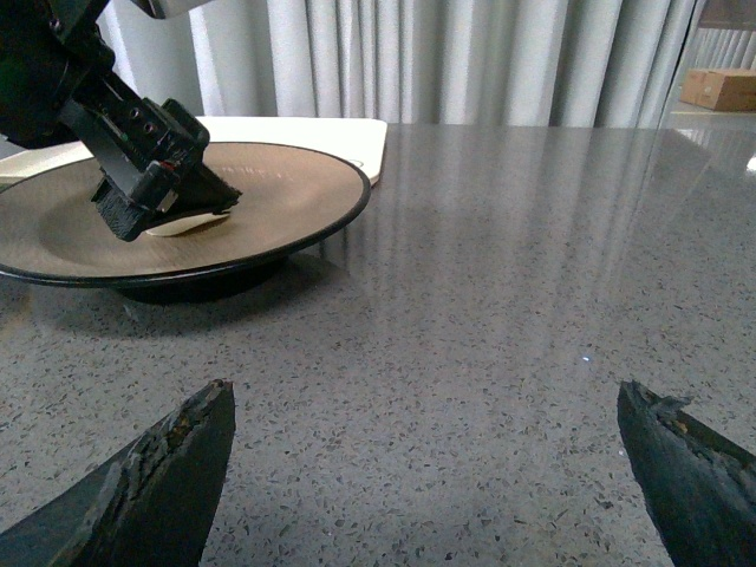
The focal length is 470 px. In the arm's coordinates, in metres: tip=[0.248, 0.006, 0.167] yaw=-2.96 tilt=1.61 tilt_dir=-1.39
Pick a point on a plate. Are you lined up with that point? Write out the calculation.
Plate: pixel (302, 194)
Where the gripper would land if lowered vertically: below the image
Error right in the image ≈ -0.062 m
Error up in the image ≈ 0.246 m
Image right, in the arm's axes = (cos(yaw), sin(yaw)) = (cos(-2.96), sin(-2.96)) = (-0.984, -0.181)
Image up, in the arm's axes = (-sin(yaw), cos(yaw)) = (0.181, -0.984)
Move = error right * image right + error up * image up = -0.062 * (-0.984, -0.181) + 0.246 * (0.181, -0.984) = (0.106, -0.231) m
New position = tip + move = (0.248, 0.006) + (0.106, -0.231) = (0.354, -0.225) m
Length of the move = sqrt(0.106^2 + (-0.231)^2) = 0.254 m
Lined up (within 0.02 m)? 0.254 >= 0.02, so no
